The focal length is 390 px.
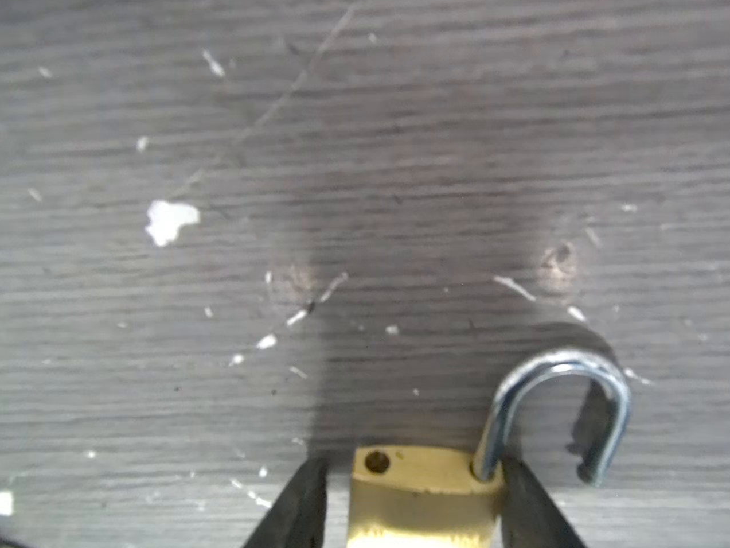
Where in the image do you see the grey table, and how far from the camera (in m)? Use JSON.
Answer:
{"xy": [438, 115], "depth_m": 0.060}

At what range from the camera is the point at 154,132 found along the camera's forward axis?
0.222 feet

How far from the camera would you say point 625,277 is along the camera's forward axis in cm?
6.6

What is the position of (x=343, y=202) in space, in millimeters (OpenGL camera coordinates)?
(-3, 12, -68)

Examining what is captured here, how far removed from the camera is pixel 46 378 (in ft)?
0.317

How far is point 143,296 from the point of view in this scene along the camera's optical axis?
0.083m

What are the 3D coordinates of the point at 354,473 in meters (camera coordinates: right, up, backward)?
(-0.002, -0.043, -0.090)

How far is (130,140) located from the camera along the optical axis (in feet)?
0.226

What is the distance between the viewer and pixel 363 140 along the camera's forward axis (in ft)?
0.207

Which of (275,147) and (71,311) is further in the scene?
(71,311)

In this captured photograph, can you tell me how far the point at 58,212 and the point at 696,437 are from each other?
0.454ft

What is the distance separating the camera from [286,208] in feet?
0.230

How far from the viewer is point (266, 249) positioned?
0.244 ft

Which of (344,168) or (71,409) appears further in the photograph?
(71,409)

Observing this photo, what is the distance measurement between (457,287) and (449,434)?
0.037 metres

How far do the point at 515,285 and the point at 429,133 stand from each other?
0.031 meters

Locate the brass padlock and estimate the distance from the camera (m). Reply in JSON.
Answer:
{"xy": [421, 509], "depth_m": 0.085}
